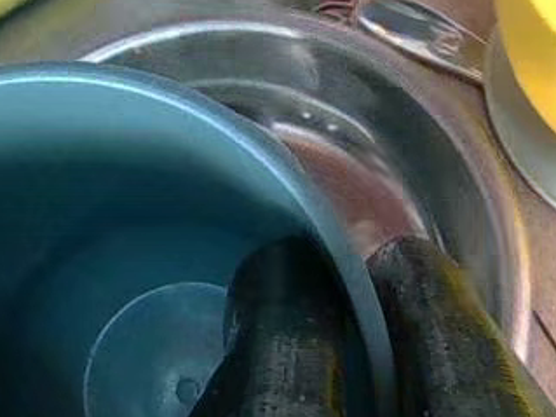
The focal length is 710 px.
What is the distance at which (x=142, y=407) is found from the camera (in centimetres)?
11.6

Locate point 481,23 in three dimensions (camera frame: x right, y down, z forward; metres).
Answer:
(0.058, -0.053, 0.200)

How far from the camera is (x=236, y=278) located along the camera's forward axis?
0.071 metres

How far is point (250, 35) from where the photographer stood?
138 mm

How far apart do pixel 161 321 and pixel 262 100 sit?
0.185 ft

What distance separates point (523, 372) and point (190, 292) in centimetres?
7.1

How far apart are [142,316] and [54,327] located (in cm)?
1.4

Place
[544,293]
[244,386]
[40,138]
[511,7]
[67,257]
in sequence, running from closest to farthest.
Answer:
[244,386] → [40,138] → [67,257] → [511,7] → [544,293]

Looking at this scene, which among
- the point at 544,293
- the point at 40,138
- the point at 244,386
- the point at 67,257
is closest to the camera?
the point at 244,386

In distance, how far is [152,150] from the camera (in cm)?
7.5

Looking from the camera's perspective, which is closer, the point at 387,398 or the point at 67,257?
the point at 387,398

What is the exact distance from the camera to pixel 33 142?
7.5 cm

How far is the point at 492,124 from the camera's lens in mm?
186

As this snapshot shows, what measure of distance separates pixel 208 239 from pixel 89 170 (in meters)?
0.029

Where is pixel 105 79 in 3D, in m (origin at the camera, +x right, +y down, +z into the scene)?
(-0.015, -0.011, 0.063)

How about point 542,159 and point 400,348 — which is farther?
point 542,159

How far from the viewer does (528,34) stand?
0.426 feet

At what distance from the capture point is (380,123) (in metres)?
0.138

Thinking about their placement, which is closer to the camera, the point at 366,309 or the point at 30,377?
the point at 366,309

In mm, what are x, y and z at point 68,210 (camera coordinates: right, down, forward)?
(-29, 0, 97)

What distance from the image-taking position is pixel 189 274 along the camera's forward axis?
0.118 meters
